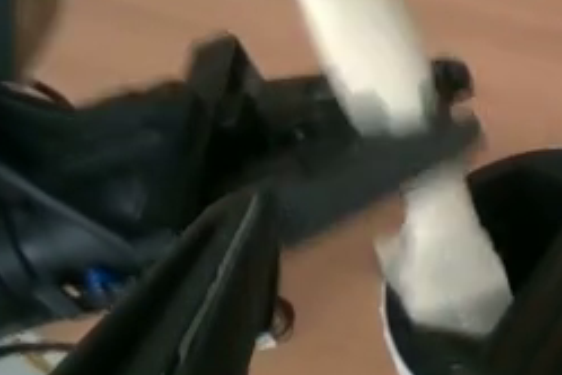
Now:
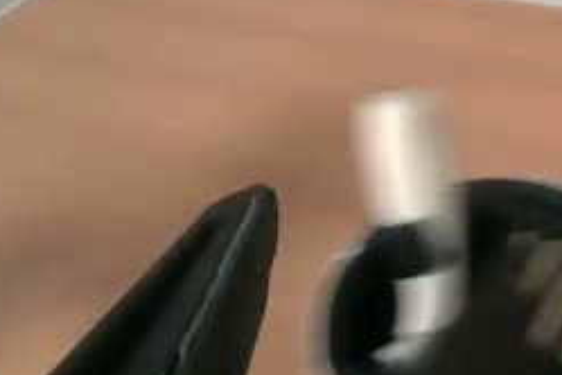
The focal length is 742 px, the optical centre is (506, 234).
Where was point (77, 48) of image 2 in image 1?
[132, 6]
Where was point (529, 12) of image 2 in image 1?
out of view
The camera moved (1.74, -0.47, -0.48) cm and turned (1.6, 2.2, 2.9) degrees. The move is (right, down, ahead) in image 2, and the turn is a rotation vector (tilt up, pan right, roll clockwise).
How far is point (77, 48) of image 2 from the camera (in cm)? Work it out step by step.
Same point in image 1: (132, 6)
Lens distortion: small
Corrected for the turn = (132, 6) rotated by (-1.6, -2.2, -2.9) degrees = (88, 44)
Parallax in x = 88 - 77 = 11 px
Pixels from centre = 88 - 506 = -418 px
Depth = (focal length * move right - pixels from centre * move ahead) / parallax = (742 * 1.74 - (-418) * (-0.48)) / 11 = (1291.08 - 200.64) / 11 = 1090.44 / 11 = 99.1 cm
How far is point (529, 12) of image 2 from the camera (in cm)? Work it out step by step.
Same point in image 1: out of view, so can't triangulate
Depth ≈ 83.9 cm
